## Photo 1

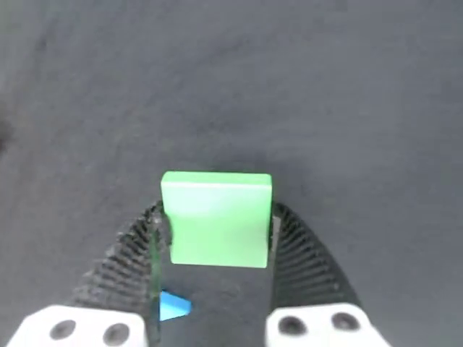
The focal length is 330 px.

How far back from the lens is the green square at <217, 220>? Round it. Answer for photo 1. 12 cm
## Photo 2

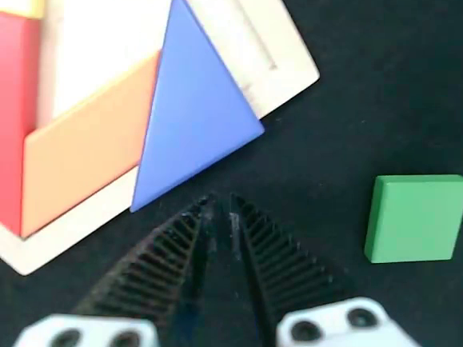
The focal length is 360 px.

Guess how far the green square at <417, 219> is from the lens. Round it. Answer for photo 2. 14 cm
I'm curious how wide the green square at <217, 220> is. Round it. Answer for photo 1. 4 cm
